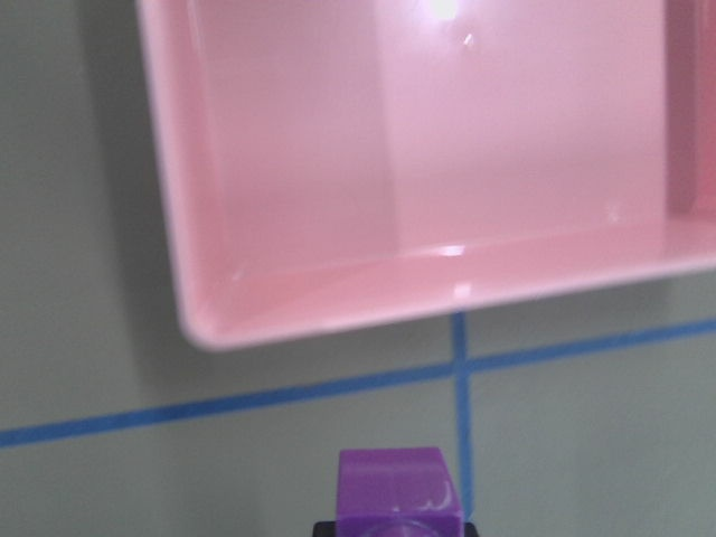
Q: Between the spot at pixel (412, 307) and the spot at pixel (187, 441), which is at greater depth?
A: the spot at pixel (187, 441)
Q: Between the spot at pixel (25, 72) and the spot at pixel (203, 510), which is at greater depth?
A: the spot at pixel (203, 510)
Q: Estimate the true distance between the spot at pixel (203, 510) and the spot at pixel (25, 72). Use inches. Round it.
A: 11 in
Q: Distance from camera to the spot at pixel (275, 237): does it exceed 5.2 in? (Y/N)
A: Y
